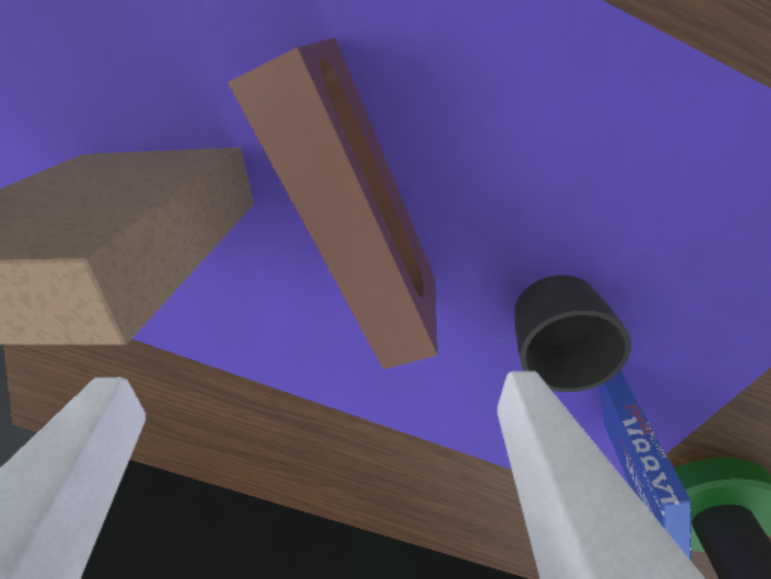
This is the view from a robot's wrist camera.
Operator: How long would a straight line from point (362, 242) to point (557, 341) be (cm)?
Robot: 15.7 centimetres
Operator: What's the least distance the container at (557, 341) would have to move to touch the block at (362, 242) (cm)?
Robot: 4.8 centimetres
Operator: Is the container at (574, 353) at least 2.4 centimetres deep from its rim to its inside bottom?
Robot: yes
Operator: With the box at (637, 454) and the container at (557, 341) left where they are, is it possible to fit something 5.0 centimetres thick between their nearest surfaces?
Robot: no
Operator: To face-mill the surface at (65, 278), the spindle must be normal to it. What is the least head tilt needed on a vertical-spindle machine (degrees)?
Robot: 0°
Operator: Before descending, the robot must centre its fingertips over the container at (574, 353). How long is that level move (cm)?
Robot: 13.0 centimetres
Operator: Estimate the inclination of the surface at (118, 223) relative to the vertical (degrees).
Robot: 0°
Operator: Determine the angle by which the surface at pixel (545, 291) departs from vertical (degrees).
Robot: 6°
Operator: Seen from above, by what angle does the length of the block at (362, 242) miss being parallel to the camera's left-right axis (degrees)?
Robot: 67°
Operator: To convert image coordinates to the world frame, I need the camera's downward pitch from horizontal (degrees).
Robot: 58°
